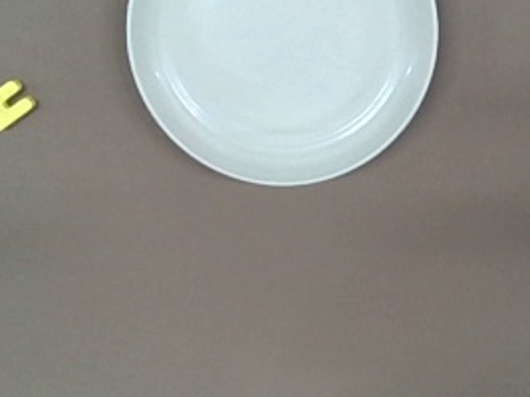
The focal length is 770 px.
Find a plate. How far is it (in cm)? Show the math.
Pixel: (284, 10)
Edge pixels: (128, 29), (437, 29)
Apparent span = 437 - 128 = 309 px
True span ≈ 19.8 cm
Distance from the camera = focal length × true span / apparent span = 770 × 19.8 / 309 = 49.3 cm
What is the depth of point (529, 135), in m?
0.535
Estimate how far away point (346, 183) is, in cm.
54.4
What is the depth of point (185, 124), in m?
0.515
